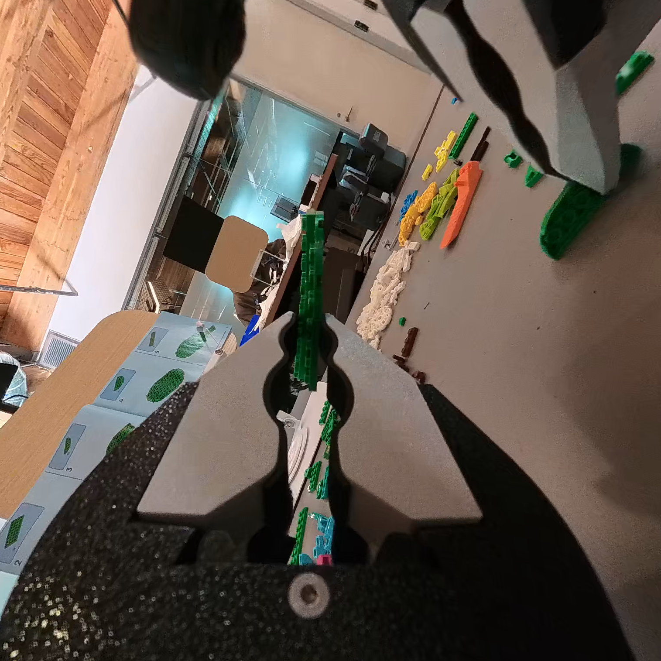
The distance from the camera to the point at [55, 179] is 11 ft.
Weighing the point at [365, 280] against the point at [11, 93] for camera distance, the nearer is the point at [365, 280].
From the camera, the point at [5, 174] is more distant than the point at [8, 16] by 2 ft.
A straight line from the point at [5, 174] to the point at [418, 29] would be 14 ft long.
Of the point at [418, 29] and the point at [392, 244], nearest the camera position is the point at [418, 29].
